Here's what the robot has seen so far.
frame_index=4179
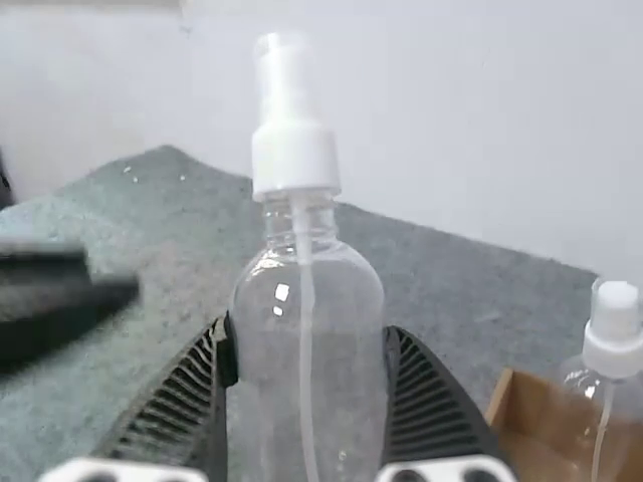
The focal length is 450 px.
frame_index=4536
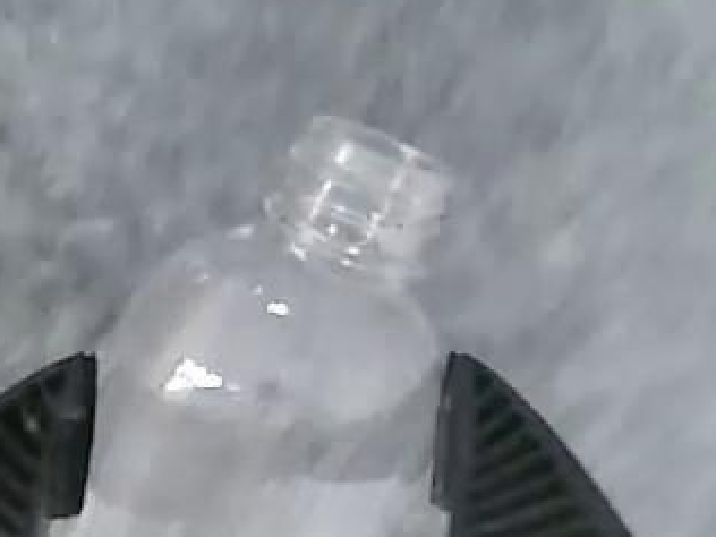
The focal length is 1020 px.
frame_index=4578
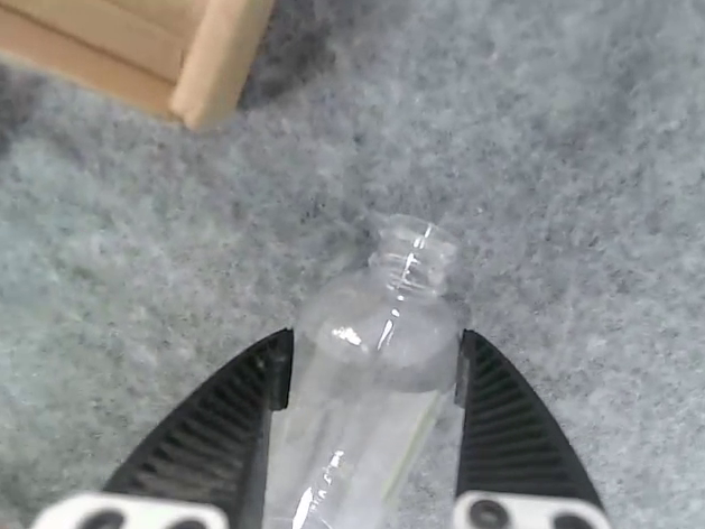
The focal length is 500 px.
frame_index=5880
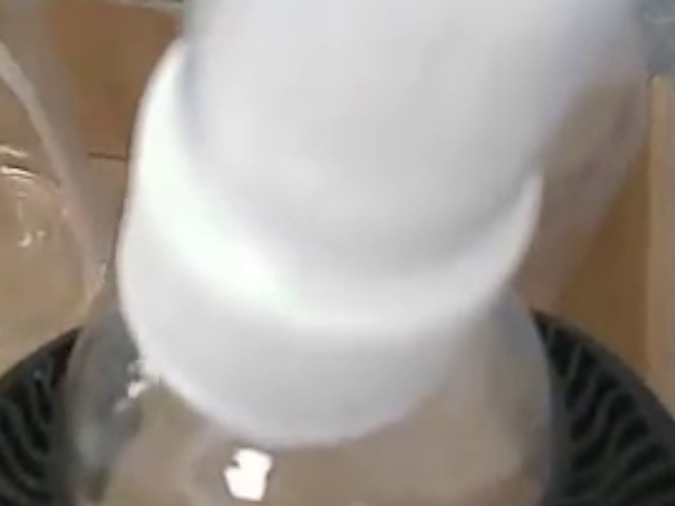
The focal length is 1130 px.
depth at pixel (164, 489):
10.1 centimeters
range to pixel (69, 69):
20.0 centimeters
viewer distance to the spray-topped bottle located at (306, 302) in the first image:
11.6 centimeters
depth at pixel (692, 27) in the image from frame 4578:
13.7 centimeters
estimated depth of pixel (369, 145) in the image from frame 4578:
13.7 centimeters
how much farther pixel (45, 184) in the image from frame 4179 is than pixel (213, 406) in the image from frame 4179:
94.0 centimeters
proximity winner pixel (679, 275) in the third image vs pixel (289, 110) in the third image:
pixel (289, 110) in the third image
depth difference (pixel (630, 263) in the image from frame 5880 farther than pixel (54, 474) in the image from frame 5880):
7.1 centimeters
